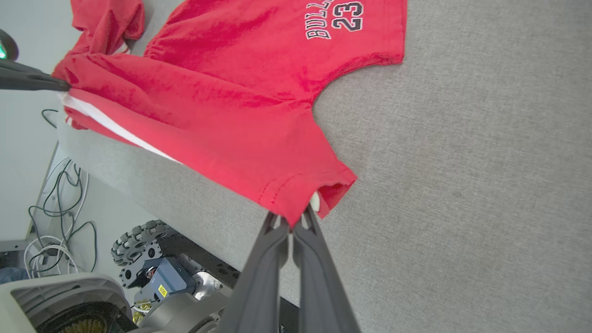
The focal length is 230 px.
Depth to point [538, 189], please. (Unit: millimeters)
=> 168
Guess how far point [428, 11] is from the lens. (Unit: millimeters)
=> 207
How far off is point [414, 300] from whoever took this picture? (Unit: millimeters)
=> 184
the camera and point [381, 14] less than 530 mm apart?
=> Yep
